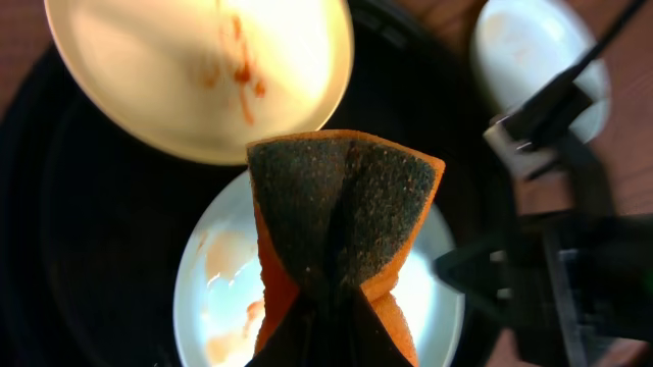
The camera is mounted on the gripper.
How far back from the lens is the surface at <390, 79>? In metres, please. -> 0.300 metres
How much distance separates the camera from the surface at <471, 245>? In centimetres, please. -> 21.3 centimetres
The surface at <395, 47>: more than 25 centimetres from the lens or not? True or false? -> True
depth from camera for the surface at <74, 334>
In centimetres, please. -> 18.0 centimetres
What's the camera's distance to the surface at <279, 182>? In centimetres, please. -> 8.5 centimetres
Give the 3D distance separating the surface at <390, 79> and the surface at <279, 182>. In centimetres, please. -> 24.5 centimetres
